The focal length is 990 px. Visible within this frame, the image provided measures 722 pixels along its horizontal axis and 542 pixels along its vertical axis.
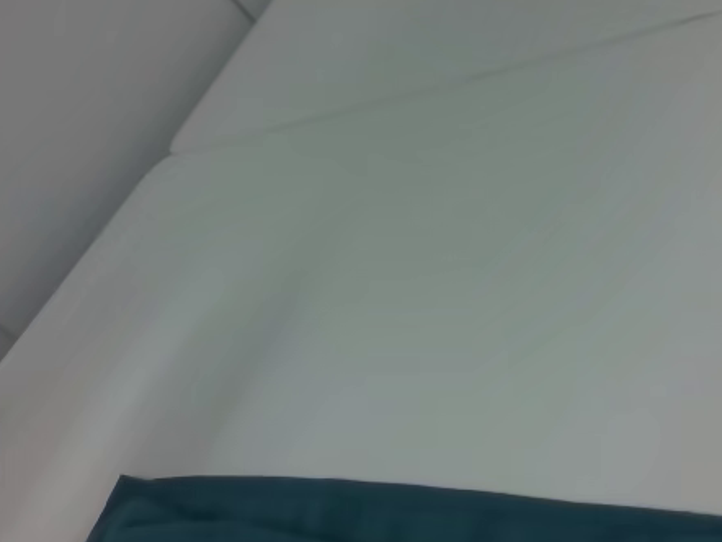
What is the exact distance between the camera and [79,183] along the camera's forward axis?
0.931m

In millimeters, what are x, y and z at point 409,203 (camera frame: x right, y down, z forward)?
(27, -38, 556)

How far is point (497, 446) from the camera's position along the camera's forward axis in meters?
0.382

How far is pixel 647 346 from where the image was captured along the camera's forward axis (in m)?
0.363

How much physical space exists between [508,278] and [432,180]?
0.407 ft

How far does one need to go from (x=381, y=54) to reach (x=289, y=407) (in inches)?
12.92

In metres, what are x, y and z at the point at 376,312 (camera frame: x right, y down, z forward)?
(0.008, 0.021, 0.505)

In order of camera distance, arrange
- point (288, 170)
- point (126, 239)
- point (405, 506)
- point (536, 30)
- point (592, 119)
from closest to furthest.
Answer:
1. point (405, 506)
2. point (592, 119)
3. point (536, 30)
4. point (288, 170)
5. point (126, 239)

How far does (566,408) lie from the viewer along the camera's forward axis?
1.215 feet

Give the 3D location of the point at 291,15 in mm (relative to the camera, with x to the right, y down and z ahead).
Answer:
(-66, -245, 950)

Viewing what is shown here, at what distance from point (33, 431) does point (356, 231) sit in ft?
0.970

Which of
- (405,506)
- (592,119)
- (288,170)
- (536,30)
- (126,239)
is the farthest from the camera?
(126,239)

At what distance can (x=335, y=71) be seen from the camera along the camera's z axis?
771 mm

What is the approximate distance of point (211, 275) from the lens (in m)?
0.677

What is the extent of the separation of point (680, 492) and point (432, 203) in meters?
0.257

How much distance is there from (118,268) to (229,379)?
0.284m

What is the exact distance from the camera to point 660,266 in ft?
1.266

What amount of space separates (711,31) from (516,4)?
0.607 ft

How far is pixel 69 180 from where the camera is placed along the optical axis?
925 millimetres

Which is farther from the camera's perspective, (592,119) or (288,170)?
(288,170)

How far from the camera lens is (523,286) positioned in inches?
17.21

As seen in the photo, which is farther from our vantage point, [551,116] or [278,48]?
[278,48]

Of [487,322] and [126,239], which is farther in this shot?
[126,239]
